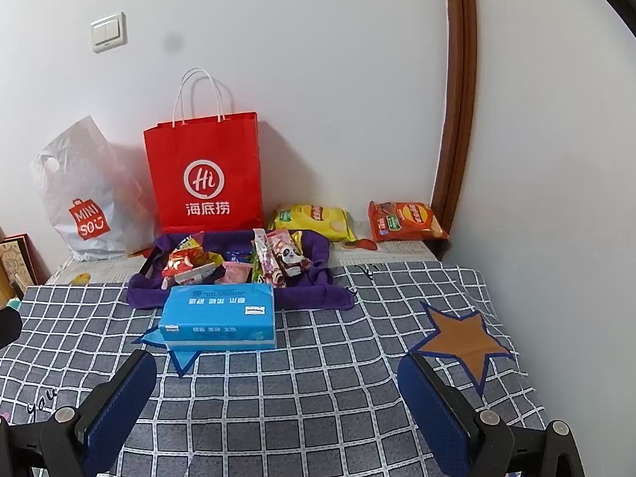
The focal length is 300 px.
- how far away is the red paper bag at pixel [203, 161] from the yellow chip bag at pixel [328, 222]
A: 1545 millimetres
B: 519 millimetres
C: 301 millimetres
D: 895 millimetres
- C: 301 millimetres
- What's the z-distance of the purple cloth at pixel [310, 290] from the camera?
A: 450 millimetres
B: 687 millimetres
C: 194 millimetres
D: 295 millimetres
- A: 450 millimetres
- What's the actual width across the blue tissue pack?
A: 35 millimetres
B: 95 millimetres
C: 57 millimetres
- B: 95 millimetres
- For this image, determine the depth of the orange snack bag at pixel [392, 222].
A: 1294 millimetres
B: 652 millimetres
- B: 652 millimetres
